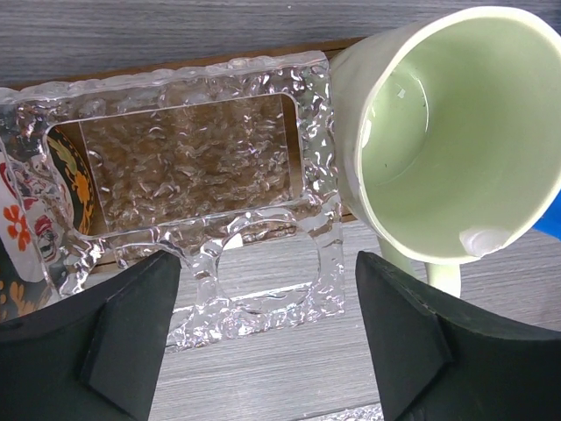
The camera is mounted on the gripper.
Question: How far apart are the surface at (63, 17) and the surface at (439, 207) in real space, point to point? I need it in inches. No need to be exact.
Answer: About 8 in, straight-line.

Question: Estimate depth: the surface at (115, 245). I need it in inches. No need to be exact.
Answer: I'd estimate 5 in.

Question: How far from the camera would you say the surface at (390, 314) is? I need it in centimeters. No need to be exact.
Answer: Its depth is about 11 cm.

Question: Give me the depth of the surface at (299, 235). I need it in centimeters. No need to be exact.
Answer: The camera is 14 cm from the surface at (299, 235).

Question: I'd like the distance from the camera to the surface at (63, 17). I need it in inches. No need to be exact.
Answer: Estimated at 7 in.

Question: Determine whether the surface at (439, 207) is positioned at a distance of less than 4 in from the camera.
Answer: no

